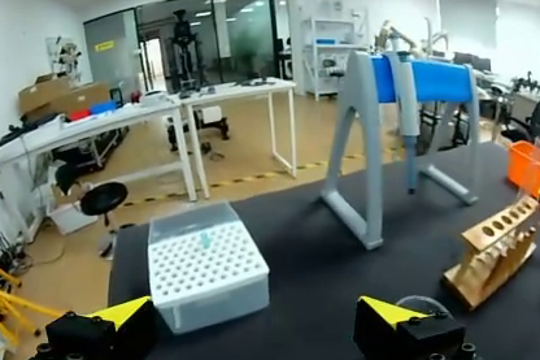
Wider than 30cm? I mean the tip box at (204, 267). Answer yes or no. -> No
In this picture, how far from the camera is the tip box at (204, 267)? Tell me briefly. -> Roughly 30.1cm.
